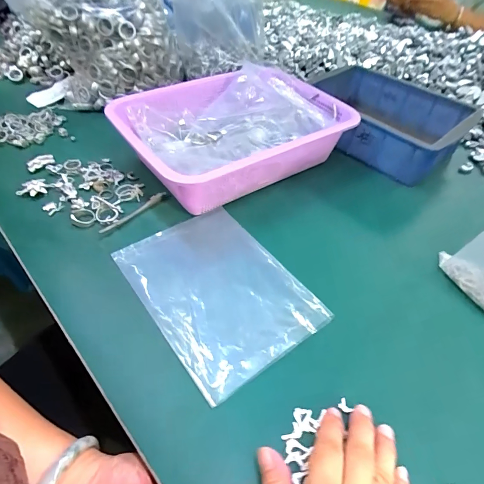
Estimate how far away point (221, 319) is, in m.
0.36
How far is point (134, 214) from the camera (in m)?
0.43
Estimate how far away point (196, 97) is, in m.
0.45
